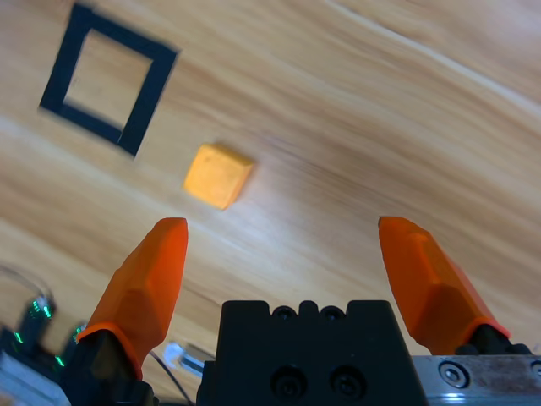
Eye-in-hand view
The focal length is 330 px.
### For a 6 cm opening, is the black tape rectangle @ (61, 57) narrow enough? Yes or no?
no

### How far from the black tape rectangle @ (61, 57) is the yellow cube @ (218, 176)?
My estimate is 185 mm.

